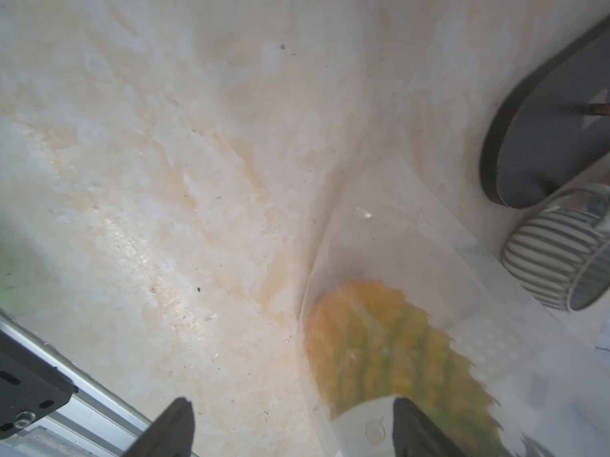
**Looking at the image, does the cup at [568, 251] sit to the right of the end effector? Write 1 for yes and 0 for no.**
1

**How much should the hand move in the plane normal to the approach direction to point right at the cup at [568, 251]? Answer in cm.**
Right by 28.3 cm and down by 3.1 cm.

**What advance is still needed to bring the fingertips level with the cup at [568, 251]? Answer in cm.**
Approximately 17.6 cm.

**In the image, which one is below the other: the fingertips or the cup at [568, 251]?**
The fingertips.

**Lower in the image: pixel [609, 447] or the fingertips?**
Pixel [609, 447].

